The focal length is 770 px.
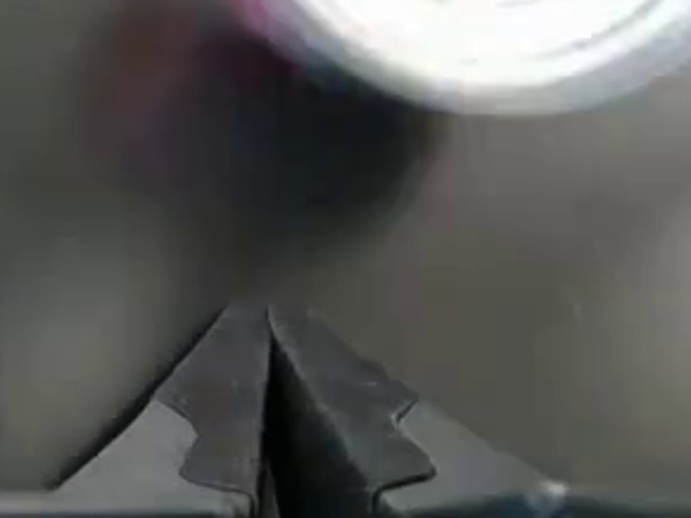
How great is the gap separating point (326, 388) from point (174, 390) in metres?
0.015

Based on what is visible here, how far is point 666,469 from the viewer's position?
12.7cm

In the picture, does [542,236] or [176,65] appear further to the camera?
[542,236]

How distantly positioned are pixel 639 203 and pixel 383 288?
5.5cm

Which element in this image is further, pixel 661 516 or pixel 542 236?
pixel 542 236

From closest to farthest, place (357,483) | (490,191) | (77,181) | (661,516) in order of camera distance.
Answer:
(661,516) < (357,483) < (77,181) < (490,191)

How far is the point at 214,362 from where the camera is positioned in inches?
3.24

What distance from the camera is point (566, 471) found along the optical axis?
119 millimetres

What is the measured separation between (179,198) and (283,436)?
34mm

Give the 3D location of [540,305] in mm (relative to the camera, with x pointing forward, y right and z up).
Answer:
(126, 29, -7)

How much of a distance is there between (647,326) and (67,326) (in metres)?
0.092

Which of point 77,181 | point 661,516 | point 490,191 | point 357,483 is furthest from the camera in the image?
point 490,191

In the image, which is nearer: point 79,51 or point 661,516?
point 661,516

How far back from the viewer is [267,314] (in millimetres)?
100

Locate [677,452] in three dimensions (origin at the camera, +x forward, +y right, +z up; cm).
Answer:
(12.9, 4.9, -2.9)

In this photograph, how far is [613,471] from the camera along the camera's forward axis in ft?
0.403

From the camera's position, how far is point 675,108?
154 mm

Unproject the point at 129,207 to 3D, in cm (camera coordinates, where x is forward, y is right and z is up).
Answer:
(9.7, -2.8, 0.7)

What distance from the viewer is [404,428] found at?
0.072m

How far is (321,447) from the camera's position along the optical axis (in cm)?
7.5

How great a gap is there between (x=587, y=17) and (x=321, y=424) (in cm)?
8.0

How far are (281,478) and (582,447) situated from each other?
51mm

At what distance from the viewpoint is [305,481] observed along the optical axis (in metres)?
0.081
